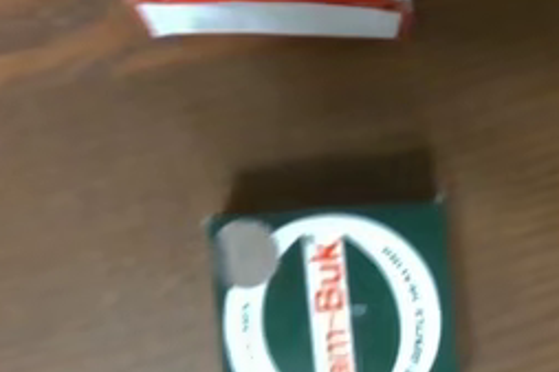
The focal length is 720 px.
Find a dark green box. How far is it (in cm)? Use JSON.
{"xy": [335, 309], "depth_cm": 18.5}
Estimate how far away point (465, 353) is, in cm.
21.6
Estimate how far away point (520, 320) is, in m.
0.216
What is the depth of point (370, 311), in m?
0.185
